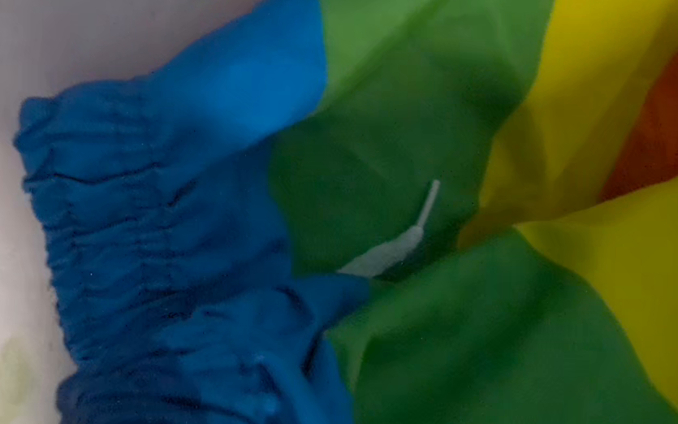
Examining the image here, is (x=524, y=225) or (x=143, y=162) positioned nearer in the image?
(x=143, y=162)

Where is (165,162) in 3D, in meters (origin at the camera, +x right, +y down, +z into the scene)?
(-0.035, -0.009, 0.104)

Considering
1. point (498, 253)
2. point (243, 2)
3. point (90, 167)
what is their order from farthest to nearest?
point (498, 253) > point (243, 2) > point (90, 167)

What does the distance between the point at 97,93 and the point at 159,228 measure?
28 millimetres

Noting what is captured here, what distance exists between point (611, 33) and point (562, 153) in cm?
3.1

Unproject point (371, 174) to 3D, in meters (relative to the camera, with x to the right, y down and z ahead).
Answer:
(0.006, -0.009, 0.145)

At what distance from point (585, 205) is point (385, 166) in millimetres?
68

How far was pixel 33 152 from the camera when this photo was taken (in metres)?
0.10

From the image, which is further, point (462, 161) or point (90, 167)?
point (462, 161)

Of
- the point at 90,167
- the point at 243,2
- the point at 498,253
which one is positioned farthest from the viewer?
the point at 498,253

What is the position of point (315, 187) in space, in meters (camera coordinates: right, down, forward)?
(-0.007, -0.005, 0.137)

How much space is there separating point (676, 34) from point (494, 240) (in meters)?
0.07

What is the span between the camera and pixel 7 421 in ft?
0.44

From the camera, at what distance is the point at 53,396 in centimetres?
13.9

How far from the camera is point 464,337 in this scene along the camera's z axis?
0.454 ft

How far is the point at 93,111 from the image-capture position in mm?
98

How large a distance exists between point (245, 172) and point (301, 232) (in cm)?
2.4

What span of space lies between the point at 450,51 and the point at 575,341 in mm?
68

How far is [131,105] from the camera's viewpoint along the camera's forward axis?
0.331 ft

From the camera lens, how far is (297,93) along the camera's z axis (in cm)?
11.6

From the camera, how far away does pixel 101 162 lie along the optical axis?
99 mm

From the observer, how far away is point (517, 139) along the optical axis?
16.4cm

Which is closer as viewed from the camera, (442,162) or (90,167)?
(90,167)
